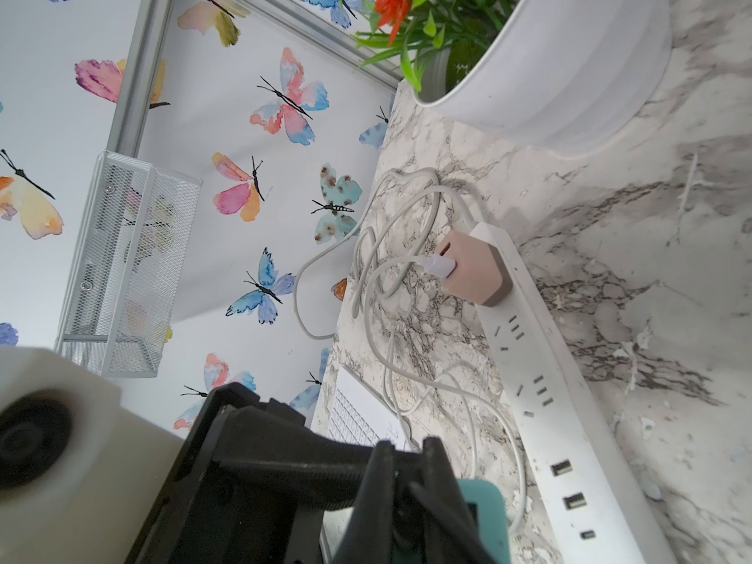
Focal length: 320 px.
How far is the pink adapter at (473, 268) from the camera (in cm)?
21.8
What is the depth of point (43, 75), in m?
0.460
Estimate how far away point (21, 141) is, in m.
0.463
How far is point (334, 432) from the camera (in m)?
0.508
